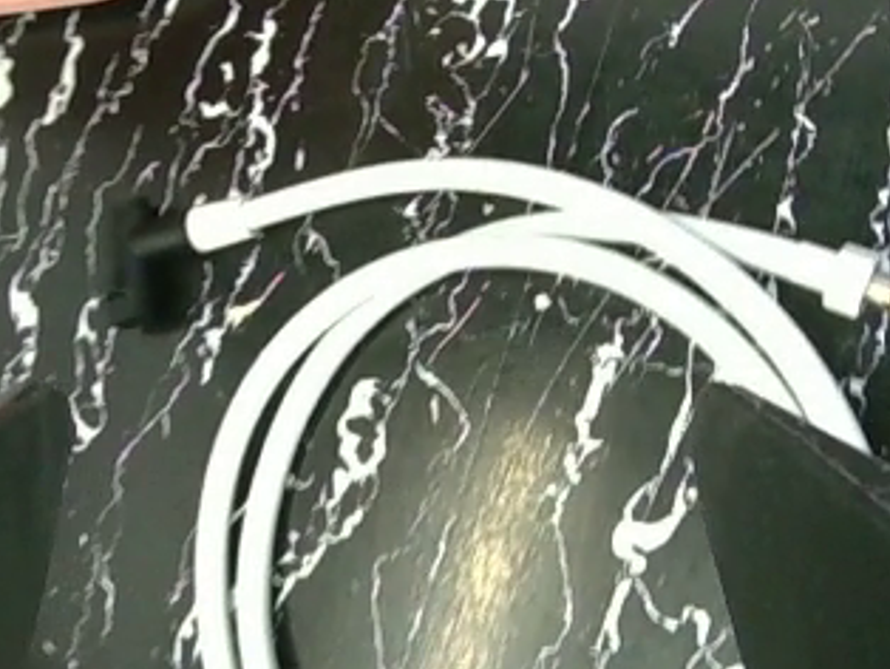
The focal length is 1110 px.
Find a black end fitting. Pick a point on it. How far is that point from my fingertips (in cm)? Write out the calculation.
Where the fingertips would meet: at (372, 395), depth ≈ 14.9 cm
Black end fitting: at (151, 265), depth ≈ 55.5 cm
Forward = object depth - fingertip depth = 55.5 - 14.9 = 40.6 cm
Right of the fingertips ≈ -11.5 cm
Down from the fingertips ≈ -1.2 cm
Total distance = √(forward² + right² + down²) = √(40.6² + (-11.5)² + (-1.2)²) = 42.2 cm
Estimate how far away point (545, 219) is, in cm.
45.6
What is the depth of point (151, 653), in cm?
51.4
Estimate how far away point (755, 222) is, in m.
0.431
